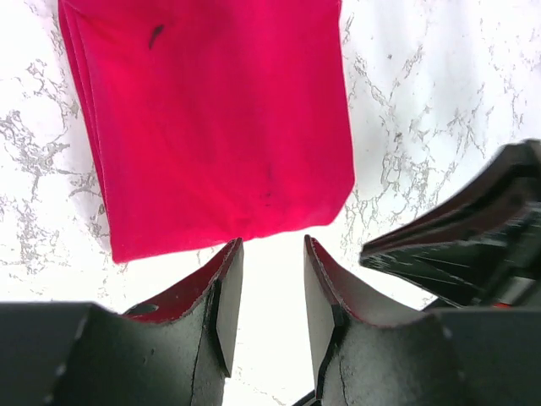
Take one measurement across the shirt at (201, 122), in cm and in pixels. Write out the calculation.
True size: about 20.9 cm
Edges: (87, 132), (347, 111)
Size in pixels = sqrt((347 - 87)^2 + (132 - 111)^2) = 261 px
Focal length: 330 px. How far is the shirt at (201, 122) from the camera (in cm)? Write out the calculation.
Distance from the camera = focal length * true size / size in pixels = 330 * 20.9 / 261 = 26.4 cm
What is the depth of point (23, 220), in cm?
23.3
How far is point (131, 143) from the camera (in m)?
0.24
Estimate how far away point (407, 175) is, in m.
0.37
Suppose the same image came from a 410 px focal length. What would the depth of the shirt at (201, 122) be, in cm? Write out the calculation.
Distance from the camera = focal length * true size / size in pixels = 410 * 20.9 / 261 = 32.8 cm
